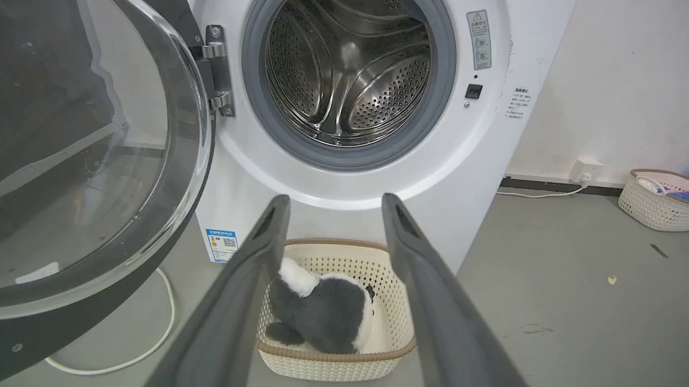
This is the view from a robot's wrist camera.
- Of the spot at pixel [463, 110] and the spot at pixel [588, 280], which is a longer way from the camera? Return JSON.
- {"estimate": "spot at pixel [588, 280]"}
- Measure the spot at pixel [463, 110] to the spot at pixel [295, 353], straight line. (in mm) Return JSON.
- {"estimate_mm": 454}
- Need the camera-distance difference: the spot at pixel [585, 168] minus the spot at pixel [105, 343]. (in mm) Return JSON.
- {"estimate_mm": 474}
